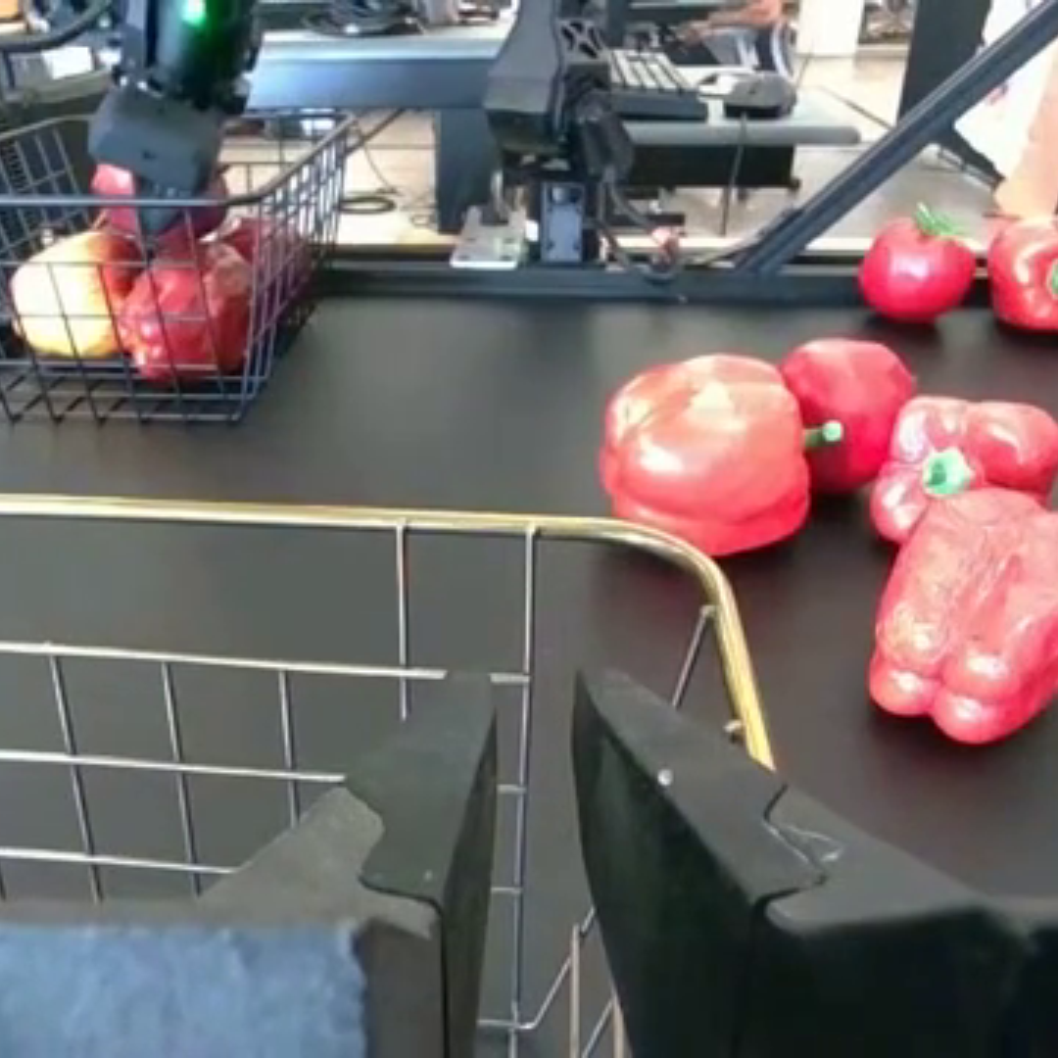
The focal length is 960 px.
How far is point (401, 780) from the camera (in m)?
0.075
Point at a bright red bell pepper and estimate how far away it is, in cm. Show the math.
Pixel: (706, 436)
Edge pixels: (610, 408), (807, 486)
Apparent span = sqrt((807 - 610)**2 + (486 - 408)**2) = 212 px
Real span ~ 8.5 cm
Depth = focal length * real span / apparent span = 960 * 8.5 / 212 = 38.5 cm
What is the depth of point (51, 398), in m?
0.545
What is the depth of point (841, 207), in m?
0.699
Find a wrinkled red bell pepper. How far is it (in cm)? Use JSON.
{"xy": [991, 442], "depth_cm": 36.3}
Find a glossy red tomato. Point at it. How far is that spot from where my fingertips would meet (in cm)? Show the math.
Where the fingertips would meet: at (537, 703), depth ~ 11.0 cm
Glossy red tomato: at (921, 263), depth ~ 63.8 cm
Ahead = object depth - fingertip depth = 63.8 - 11.0 = 52.8 cm
Right of the fingertips ~ 30.9 cm
Down from the fingertips ~ -20.4 cm
Total distance = sqrt(ahead**2 + right**2 + down**2) = sqrt(52.8**2 + 30.9**2 + (-20.4)**2) = 64.5 cm
